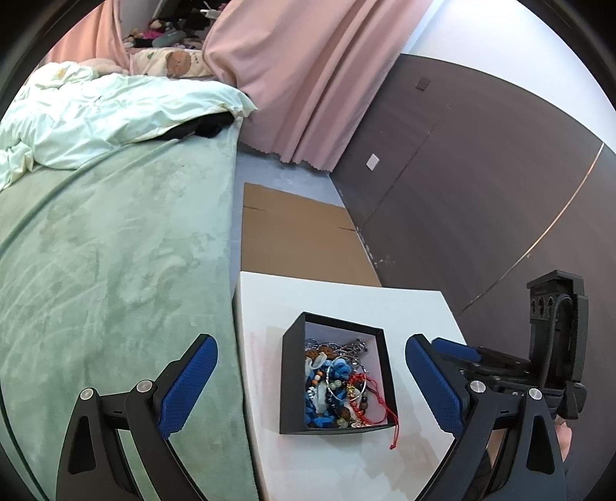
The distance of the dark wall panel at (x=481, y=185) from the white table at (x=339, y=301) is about 81 centimetres.
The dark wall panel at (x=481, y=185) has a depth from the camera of 71 centimetres.
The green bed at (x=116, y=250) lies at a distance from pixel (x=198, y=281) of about 13 centimetres.
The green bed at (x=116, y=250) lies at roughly 23 centimetres from the camera.
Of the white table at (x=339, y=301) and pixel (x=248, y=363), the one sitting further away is the white table at (x=339, y=301).
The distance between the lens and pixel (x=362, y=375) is 24 centimetres.
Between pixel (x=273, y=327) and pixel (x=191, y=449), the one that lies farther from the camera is pixel (x=273, y=327).
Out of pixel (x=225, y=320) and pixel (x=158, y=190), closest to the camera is pixel (x=225, y=320).
